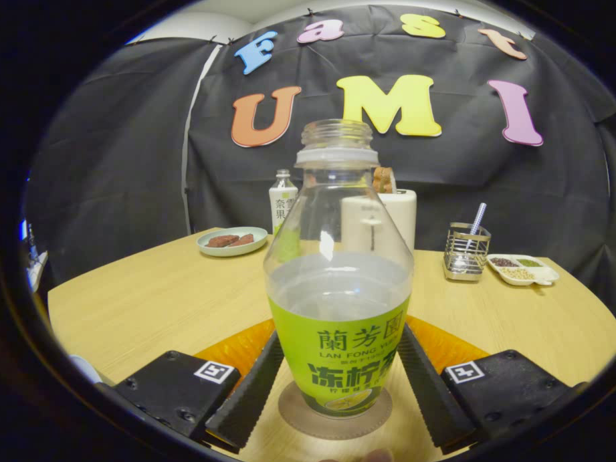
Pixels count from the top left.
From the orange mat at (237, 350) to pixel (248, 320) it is eighteen centimetres.
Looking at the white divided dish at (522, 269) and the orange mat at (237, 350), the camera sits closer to the orange mat.
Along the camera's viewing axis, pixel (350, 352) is eight centimetres out.
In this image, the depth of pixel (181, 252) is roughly fifty-five centimetres.
